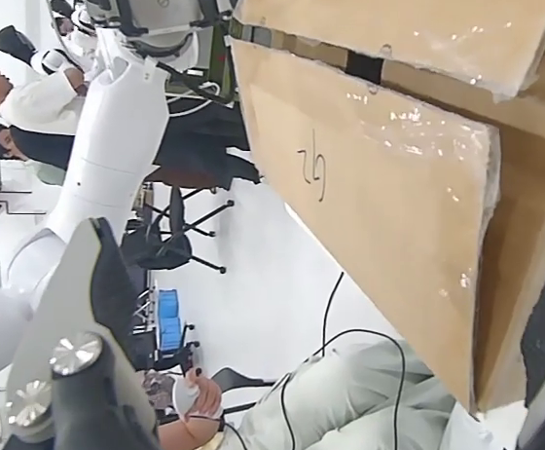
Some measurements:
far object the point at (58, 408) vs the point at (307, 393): the point at (307, 393)
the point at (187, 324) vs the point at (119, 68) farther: the point at (187, 324)
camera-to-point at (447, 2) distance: 139 mm
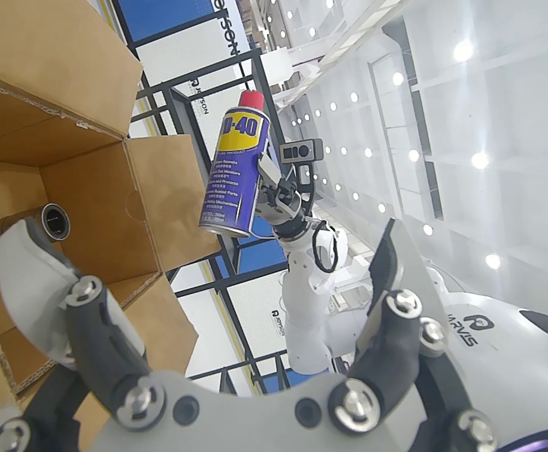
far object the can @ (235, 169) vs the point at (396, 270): the can @ (235, 169)
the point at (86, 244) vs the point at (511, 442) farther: the point at (86, 244)
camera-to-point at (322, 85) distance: 6711 mm
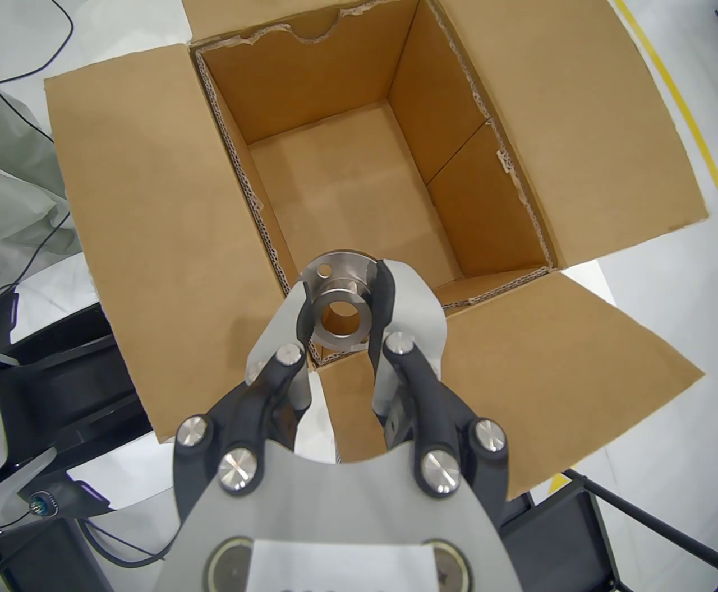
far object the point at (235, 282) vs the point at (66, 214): the point at (66, 214)
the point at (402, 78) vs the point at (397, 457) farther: the point at (402, 78)
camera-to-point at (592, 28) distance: 190 mm
